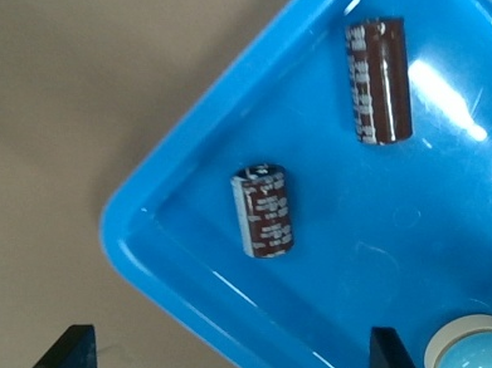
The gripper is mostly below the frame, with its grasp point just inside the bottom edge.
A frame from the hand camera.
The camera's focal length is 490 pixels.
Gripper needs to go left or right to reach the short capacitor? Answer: Right, no doubt.
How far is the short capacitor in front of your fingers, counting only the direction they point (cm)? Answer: 10.2 cm more.
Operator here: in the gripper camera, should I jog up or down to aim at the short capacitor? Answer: Looks like up.
